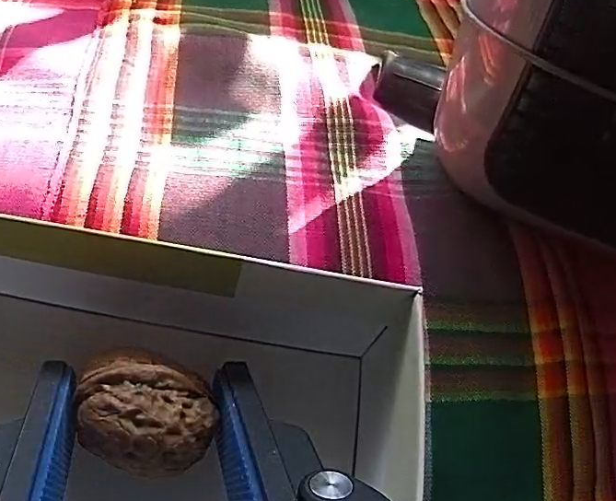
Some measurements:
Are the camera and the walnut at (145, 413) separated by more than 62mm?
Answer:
yes
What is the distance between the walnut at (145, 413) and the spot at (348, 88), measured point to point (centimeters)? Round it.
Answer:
~14cm
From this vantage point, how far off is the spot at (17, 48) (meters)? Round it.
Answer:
0.18m or so.
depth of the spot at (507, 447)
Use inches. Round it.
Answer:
About 6in from the camera.
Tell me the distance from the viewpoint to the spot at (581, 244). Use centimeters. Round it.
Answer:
Estimated at 17cm.
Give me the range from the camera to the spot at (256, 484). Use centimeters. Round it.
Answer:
About 8cm.
